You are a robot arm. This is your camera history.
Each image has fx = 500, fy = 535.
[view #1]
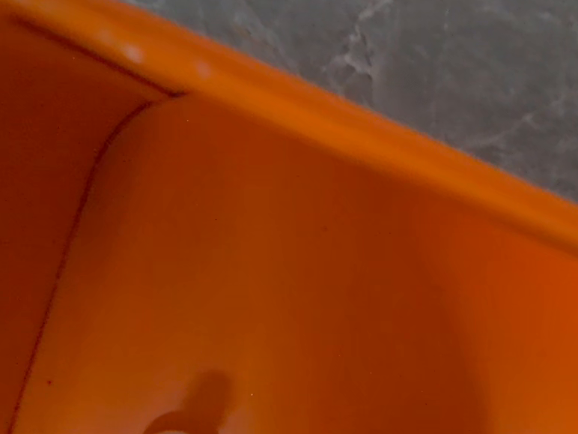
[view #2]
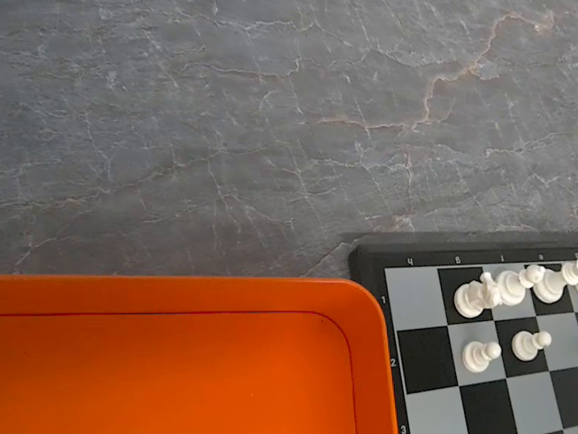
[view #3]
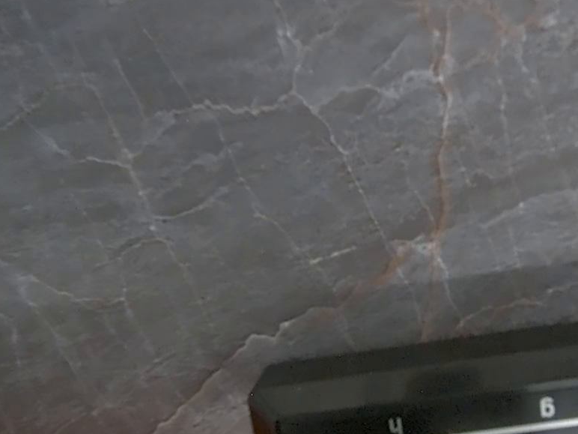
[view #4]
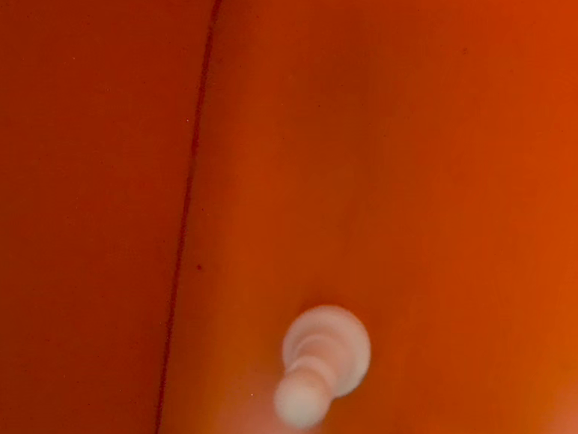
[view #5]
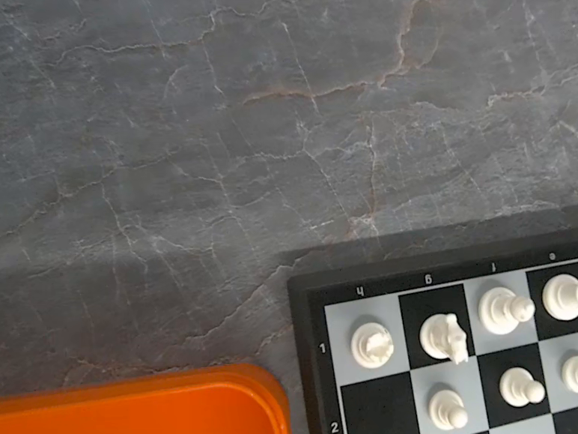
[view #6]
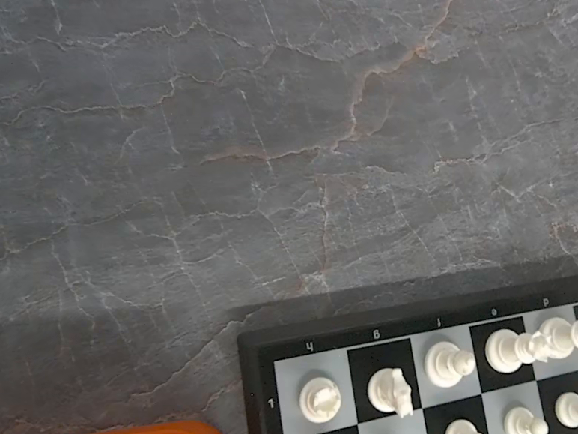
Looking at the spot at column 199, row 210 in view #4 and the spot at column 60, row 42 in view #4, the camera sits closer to the spot at column 60, row 42 in view #4.
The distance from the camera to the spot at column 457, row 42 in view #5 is 25.7cm.
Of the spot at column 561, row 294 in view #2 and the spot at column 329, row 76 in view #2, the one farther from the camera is the spot at column 329, row 76 in view #2.
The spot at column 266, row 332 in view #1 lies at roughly 10.1cm from the camera.
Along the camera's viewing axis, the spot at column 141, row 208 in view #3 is 12.6cm out.
